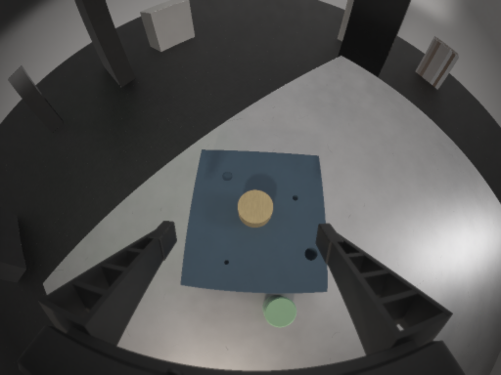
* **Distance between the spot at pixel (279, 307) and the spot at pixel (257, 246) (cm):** 6.6
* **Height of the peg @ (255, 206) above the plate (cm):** 1.6
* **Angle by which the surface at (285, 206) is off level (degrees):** 0
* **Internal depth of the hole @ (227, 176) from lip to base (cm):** 0.3
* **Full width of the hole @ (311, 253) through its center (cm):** 1.4
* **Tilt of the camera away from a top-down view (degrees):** 25
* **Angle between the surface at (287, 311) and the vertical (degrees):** 90
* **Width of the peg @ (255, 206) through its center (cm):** 3.5
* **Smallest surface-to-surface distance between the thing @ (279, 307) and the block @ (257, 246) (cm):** 0.4
